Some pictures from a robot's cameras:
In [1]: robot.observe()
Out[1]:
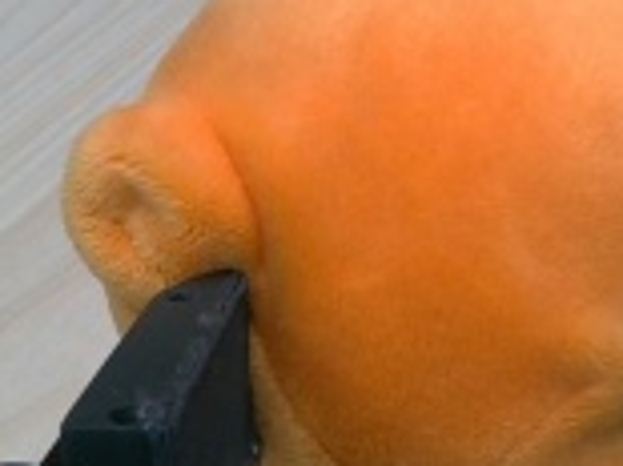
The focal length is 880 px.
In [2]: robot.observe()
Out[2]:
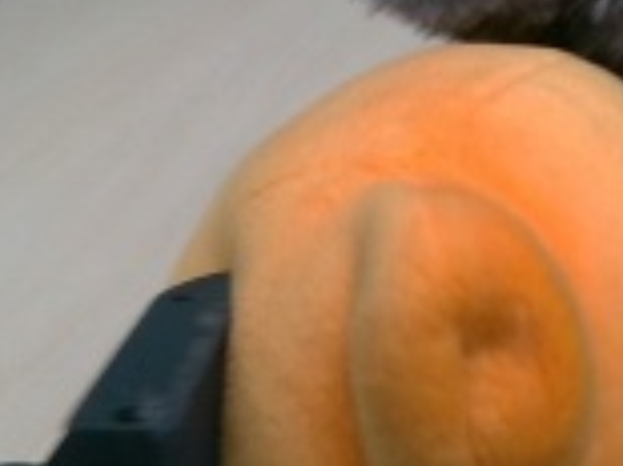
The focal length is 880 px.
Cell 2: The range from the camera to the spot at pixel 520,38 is 13.6 cm.
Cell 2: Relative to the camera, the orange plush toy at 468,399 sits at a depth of 7.5 cm.
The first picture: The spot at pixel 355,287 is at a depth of 8.9 cm.
